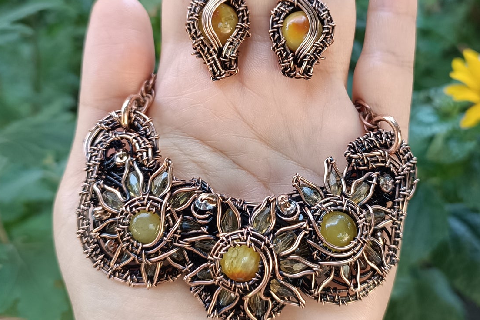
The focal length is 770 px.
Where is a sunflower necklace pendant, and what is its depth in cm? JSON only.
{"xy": [238, 229], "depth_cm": 21.7}
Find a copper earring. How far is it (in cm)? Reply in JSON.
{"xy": [219, 5], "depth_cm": 23.2}
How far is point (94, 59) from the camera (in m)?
0.23
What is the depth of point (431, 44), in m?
0.31
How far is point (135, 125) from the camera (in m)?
0.23
